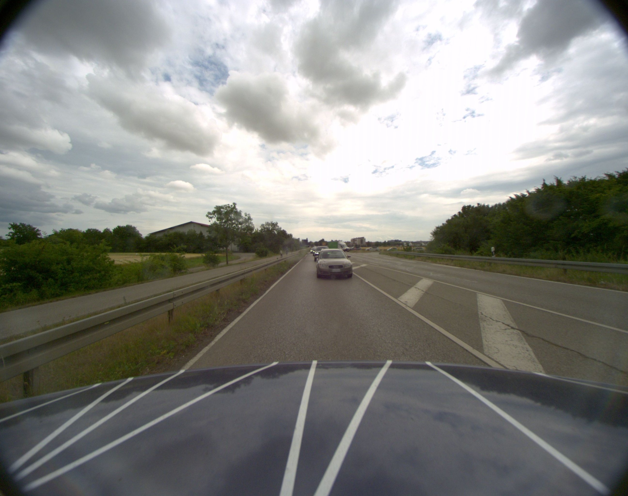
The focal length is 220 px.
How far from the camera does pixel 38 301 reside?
294 inches

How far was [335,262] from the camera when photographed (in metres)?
10.9

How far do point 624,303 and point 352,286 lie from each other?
7.44 metres

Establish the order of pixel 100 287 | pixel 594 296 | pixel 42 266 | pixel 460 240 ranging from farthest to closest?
pixel 460 240 → pixel 100 287 → pixel 42 266 → pixel 594 296

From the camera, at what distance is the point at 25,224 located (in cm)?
5920

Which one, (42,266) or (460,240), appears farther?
(460,240)

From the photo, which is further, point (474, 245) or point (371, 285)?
point (474, 245)

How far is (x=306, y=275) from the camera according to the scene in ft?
43.2

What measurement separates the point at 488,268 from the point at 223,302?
14.2 metres

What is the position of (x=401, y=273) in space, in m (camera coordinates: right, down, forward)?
(4.90, 1.33, 12.57)

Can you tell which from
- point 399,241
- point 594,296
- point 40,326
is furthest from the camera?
point 399,241

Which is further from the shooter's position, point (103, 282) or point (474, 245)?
point (474, 245)

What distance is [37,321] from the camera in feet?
17.9

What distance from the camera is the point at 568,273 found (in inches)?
356

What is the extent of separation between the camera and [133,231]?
195ft

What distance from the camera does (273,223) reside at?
57834 millimetres

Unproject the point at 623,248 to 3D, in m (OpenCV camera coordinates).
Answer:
(18.11, -0.13, 12.96)

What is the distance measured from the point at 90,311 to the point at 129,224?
6958 cm

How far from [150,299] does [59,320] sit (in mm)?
2246

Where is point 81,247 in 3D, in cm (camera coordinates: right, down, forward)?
(-949, -11, 896)

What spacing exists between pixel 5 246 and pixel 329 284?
11.6m

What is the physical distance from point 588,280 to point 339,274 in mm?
8978

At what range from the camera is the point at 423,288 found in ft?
27.3
